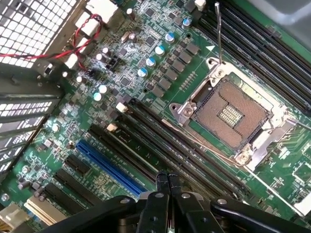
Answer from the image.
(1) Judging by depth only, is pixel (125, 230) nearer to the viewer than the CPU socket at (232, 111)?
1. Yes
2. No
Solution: 1. Yes
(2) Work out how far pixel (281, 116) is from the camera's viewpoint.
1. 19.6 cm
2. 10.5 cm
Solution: 1. 19.6 cm
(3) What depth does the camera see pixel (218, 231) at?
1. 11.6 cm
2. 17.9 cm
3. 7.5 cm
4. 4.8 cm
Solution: 3. 7.5 cm
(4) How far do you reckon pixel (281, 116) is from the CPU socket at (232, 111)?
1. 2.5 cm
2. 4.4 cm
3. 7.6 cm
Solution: 2. 4.4 cm
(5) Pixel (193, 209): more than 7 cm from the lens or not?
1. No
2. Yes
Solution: 2. Yes
